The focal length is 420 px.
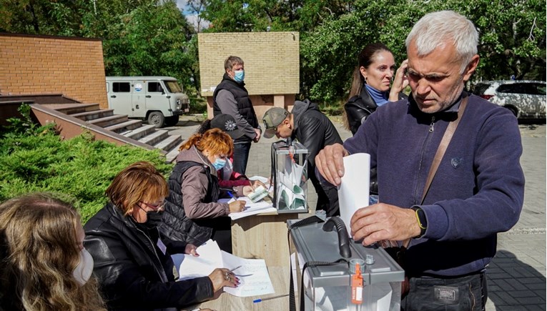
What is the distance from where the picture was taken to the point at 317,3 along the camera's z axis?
76.5ft

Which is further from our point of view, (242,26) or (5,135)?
(242,26)

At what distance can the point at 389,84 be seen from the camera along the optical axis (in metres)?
3.37

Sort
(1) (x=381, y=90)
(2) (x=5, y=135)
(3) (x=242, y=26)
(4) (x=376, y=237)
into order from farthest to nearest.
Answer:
1. (3) (x=242, y=26)
2. (2) (x=5, y=135)
3. (1) (x=381, y=90)
4. (4) (x=376, y=237)

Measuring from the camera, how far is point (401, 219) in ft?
3.69

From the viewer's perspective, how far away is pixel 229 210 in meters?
3.52

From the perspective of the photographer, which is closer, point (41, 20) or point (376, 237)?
point (376, 237)

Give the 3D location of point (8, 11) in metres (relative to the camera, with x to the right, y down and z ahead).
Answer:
(-11.84, -6.47, 18.81)

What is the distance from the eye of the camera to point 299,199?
3.21 m

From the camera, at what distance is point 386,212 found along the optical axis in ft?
3.63

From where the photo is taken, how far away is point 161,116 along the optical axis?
59.8 feet

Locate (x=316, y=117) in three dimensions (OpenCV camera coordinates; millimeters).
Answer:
(403, -356, 3951)

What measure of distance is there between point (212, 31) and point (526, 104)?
16580 millimetres

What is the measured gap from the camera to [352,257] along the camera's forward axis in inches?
43.9

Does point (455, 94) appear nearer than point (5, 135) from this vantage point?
Yes

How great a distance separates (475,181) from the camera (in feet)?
4.68

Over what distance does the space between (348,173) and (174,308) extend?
1605 mm

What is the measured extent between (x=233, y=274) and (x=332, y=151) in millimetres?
1444

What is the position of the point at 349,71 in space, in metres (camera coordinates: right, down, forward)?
(4.12, -4.55, 22.86)

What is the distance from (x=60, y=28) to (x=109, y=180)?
20.0m

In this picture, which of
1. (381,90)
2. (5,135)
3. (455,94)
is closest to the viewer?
(455,94)

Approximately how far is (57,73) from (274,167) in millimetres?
12396

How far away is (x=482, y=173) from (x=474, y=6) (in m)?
14.4
